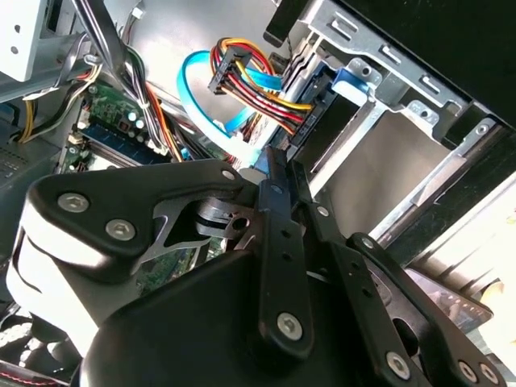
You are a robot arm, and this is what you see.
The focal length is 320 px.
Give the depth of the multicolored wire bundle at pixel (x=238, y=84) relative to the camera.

I'd estimate 5.9in.

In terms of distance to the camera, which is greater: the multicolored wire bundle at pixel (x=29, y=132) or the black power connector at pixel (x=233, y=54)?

The multicolored wire bundle is farther.

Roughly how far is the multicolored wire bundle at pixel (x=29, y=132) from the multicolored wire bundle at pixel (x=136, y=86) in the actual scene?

Somewhere around 5.8in.

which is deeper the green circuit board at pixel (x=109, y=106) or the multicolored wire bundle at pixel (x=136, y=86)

It would be the green circuit board.

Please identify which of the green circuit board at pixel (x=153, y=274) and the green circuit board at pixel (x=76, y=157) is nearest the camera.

It looks like the green circuit board at pixel (x=76, y=157) is nearer.

